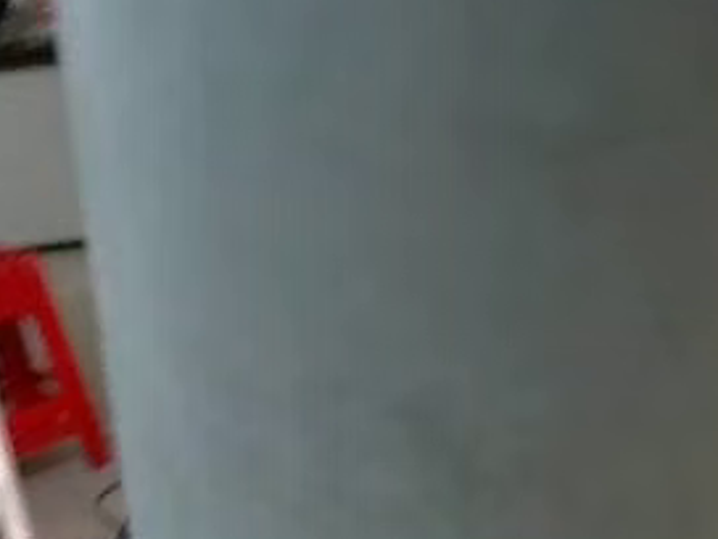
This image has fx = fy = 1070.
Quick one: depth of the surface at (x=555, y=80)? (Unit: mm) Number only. 46
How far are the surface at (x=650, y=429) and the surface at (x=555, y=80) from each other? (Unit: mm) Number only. 17
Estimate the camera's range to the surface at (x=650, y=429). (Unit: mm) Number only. 50
